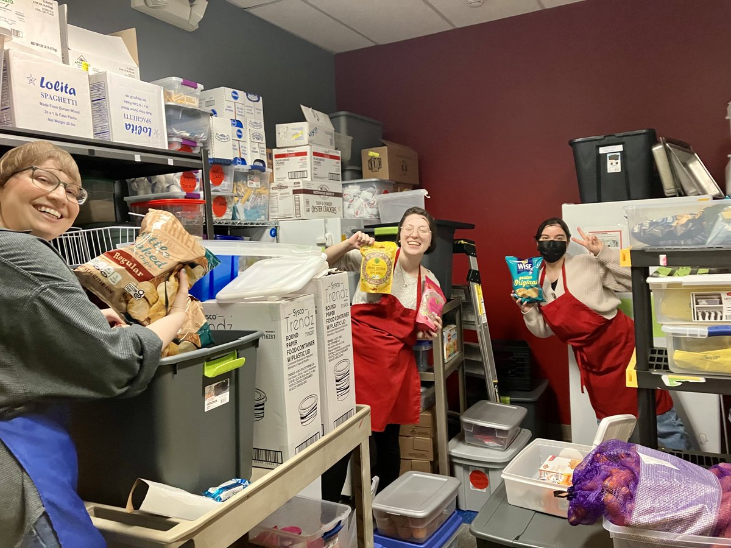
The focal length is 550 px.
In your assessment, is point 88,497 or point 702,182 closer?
point 88,497

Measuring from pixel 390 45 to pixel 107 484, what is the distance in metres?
4.11

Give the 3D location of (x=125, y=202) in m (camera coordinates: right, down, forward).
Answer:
(-1.12, -0.33, 2.59)

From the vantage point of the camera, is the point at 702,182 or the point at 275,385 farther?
the point at 702,182

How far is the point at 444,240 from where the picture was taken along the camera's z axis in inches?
123

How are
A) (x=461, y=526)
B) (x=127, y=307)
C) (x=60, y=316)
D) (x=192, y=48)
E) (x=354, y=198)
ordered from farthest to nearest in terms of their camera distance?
1. (x=354, y=198)
2. (x=192, y=48)
3. (x=461, y=526)
4. (x=127, y=307)
5. (x=60, y=316)

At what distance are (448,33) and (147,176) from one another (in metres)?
2.71

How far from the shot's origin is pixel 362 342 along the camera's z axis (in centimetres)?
275

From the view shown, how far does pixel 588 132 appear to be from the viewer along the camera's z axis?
12.5ft

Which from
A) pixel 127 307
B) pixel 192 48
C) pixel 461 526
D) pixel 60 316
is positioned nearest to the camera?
pixel 60 316

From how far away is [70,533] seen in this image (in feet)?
2.97

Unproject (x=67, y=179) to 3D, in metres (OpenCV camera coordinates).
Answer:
(-0.65, -0.21, 1.20)

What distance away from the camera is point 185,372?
1011mm

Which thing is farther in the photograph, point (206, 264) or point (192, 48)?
point (192, 48)

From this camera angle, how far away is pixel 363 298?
2.84 m

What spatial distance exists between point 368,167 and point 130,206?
1942 mm

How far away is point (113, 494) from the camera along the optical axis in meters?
1.04

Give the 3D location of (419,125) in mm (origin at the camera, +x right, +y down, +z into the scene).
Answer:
(426, -1173, 4379)

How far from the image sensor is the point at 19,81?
176 cm

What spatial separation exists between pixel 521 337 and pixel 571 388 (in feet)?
2.98

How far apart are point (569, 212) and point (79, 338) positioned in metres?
2.86

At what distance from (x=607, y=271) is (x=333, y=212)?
1805mm

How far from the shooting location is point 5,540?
2.84ft
